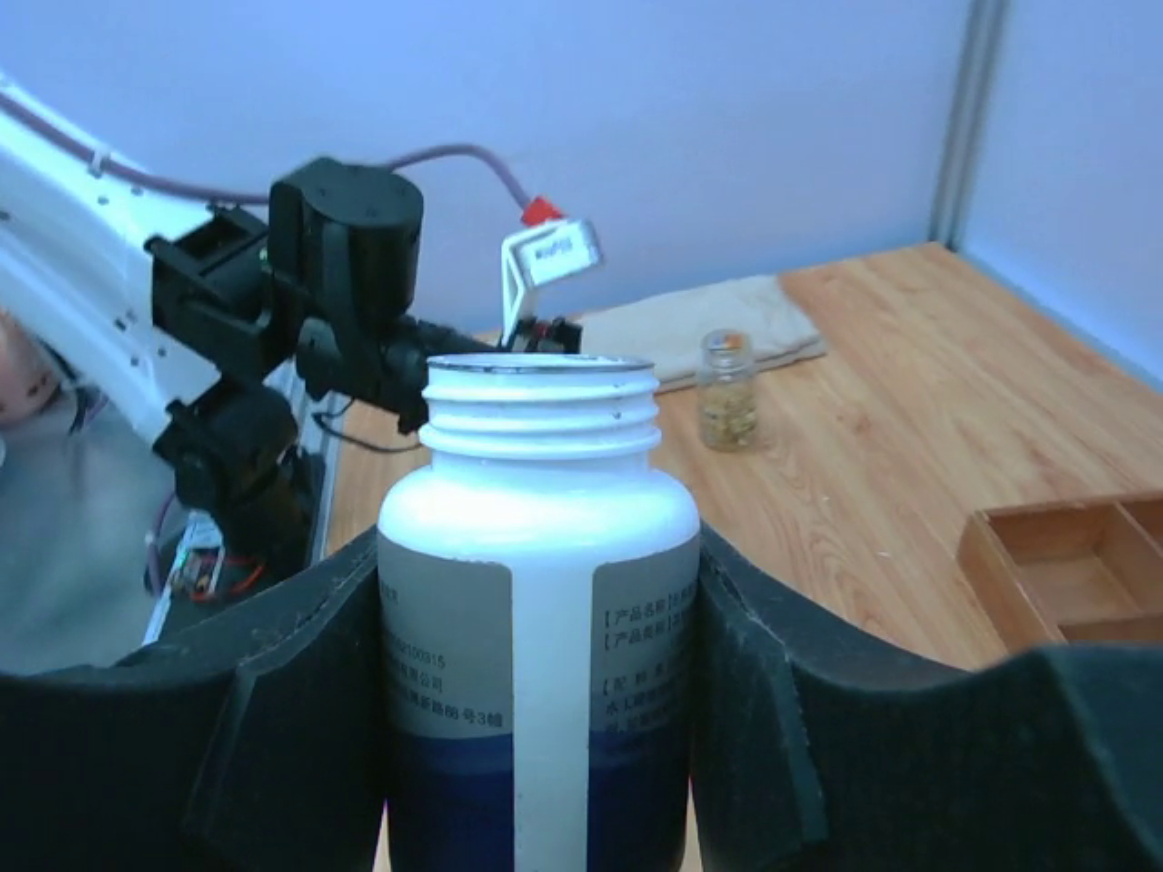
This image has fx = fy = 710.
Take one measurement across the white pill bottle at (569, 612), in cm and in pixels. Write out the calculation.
True span ≈ 4.4 cm
Edges: (384, 612), (693, 612)
Apparent span = 693 − 384 = 309 px
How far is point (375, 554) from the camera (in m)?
0.113
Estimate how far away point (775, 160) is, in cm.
78.3
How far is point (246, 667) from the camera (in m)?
0.070
